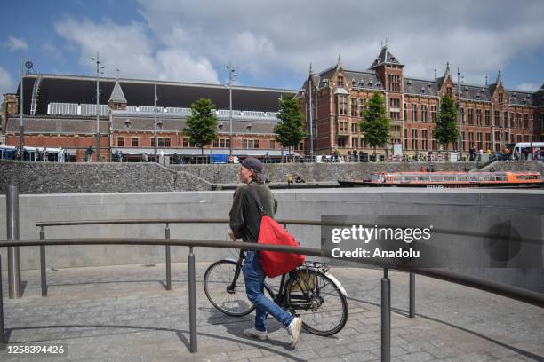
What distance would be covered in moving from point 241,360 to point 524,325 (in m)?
3.03

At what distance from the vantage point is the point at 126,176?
36.6 metres

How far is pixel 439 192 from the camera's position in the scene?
23.4 feet

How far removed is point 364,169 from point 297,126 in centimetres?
1278

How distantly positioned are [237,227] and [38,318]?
264cm

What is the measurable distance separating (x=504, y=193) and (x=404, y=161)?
46.4 meters

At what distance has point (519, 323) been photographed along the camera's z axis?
14.9ft

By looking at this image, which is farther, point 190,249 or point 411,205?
point 411,205

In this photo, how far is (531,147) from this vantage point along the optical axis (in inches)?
1992

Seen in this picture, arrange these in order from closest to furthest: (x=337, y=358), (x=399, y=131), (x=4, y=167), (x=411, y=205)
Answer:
(x=337, y=358), (x=411, y=205), (x=4, y=167), (x=399, y=131)

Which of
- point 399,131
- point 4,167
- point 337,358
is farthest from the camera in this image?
point 399,131

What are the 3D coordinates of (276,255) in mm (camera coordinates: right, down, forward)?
(39, 722, 4145)

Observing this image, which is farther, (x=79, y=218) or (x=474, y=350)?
(x=79, y=218)

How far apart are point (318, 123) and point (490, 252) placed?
217 feet

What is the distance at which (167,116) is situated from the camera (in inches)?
3031

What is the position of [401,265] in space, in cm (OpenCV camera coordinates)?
(89, 58, 292)

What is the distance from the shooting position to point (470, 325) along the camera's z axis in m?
4.49

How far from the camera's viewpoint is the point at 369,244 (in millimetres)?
3689

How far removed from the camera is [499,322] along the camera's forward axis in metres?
4.58

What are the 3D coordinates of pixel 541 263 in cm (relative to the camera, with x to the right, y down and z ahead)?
(351, 108, 554)

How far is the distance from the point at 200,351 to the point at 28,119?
7712 centimetres

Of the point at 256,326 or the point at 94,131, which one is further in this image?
the point at 94,131

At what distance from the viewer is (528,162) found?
4634cm
